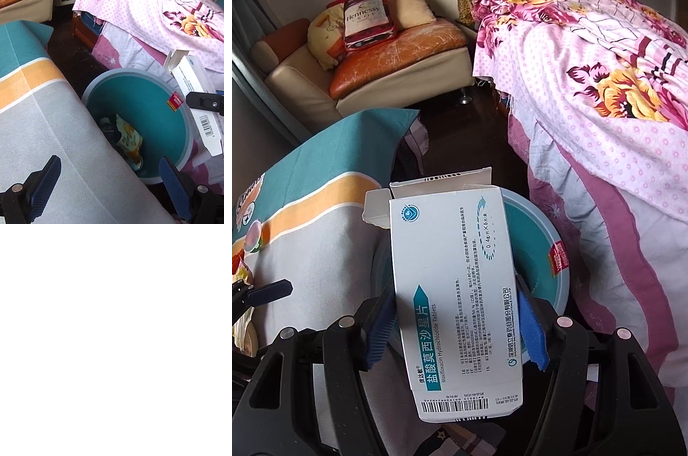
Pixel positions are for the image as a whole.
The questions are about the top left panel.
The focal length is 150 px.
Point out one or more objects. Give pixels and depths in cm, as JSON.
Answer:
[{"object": "box", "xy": [207, 133], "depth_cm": 15.2}, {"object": "teal bin", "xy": [153, 112], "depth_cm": 39.4}]

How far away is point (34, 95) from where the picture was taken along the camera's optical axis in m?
0.175

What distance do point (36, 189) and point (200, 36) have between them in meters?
0.411

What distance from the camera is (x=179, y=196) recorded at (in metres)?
0.073

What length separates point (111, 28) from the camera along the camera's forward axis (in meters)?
0.476

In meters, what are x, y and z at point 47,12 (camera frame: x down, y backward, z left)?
(-0.644, -0.761, 0.411)

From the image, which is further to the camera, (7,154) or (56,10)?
(56,10)

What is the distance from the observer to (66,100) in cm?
18.4

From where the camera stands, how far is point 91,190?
0.475 feet

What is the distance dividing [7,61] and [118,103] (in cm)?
29.2

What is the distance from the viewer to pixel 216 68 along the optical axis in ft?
0.964

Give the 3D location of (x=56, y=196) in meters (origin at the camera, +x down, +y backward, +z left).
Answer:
(0.087, -0.132, 0.057)

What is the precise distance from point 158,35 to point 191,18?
0.105m

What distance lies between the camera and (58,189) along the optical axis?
0.444ft

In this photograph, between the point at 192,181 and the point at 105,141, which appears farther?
the point at 105,141

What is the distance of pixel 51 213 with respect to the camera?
12.1cm

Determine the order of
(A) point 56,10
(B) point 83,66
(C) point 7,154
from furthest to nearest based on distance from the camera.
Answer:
1. (A) point 56,10
2. (B) point 83,66
3. (C) point 7,154

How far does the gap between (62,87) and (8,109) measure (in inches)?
3.08
